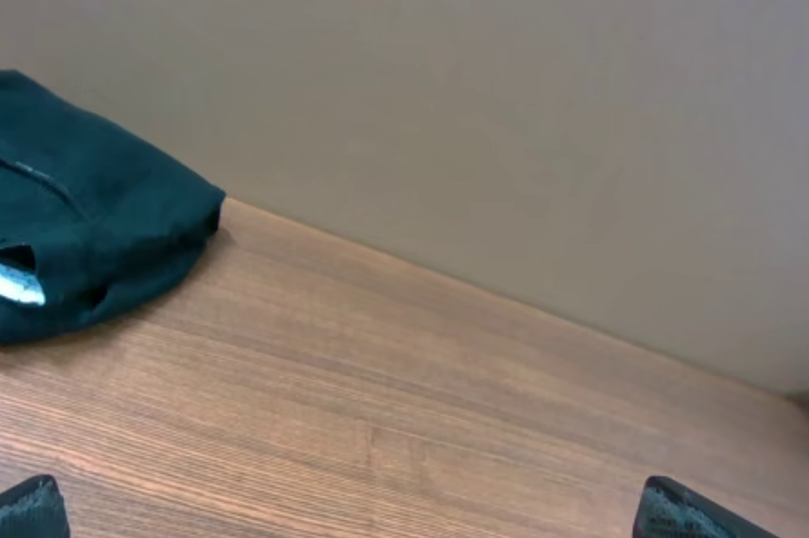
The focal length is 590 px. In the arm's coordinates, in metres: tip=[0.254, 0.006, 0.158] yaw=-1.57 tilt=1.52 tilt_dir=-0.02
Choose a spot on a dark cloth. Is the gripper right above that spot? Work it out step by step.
Dark cloth: at (9, 179)
Where the gripper would land: below the picture
Gap right in the picture ≈ -0.202 m
Gap up in the picture ≈ 0.320 m
Picture right, in the arm's axes = (cos(yaw), sin(yaw)) = (cos(-1.57), sin(-1.57)) = (0.001, -1.000)
Picture up, in the arm's axes = (-sin(yaw), cos(yaw)) = (1.000, 0.001)
Move = gap right × picture right + gap up × picture up = -0.202 × (0.001, -1.000) + 0.320 × (1.000, 0.001) = (0.320, 0.202) m
New position = tip + move = (0.254, 0.006) + (0.320, 0.202) = (0.574, 0.208) m
Length of the move = √(0.320² + 0.202²) = 0.378 m
Lined up (within 0.02 m)? 0.378 ≥ 0.02, so no
